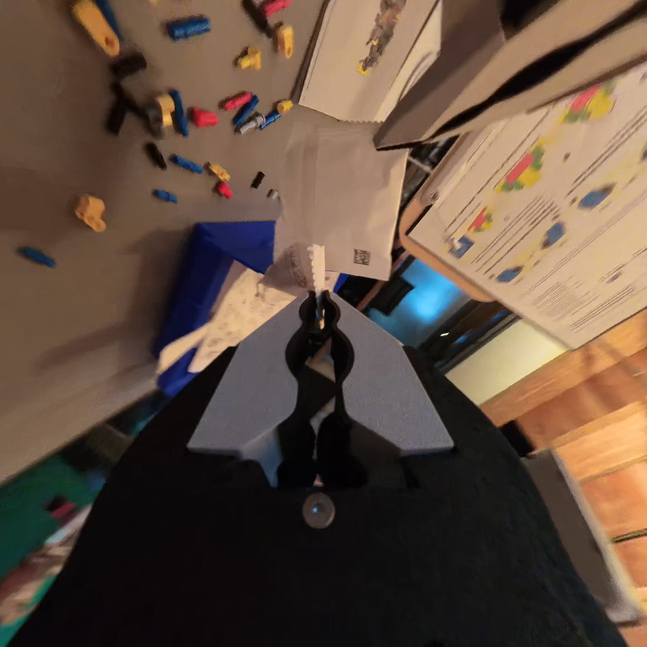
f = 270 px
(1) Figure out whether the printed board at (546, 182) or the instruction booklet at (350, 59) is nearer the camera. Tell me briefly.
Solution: The instruction booklet, I think.
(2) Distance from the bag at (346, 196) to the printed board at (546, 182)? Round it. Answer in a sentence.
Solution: It's about 14 inches.
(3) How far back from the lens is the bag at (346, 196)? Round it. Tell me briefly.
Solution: Roughly 6 inches.
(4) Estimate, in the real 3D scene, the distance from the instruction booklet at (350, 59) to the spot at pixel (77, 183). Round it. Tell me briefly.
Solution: approx 10 inches
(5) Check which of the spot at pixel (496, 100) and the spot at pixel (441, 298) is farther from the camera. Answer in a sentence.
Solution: My answer is the spot at pixel (441, 298).
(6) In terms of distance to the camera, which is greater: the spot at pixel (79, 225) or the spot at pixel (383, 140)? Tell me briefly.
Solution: The spot at pixel (79, 225).
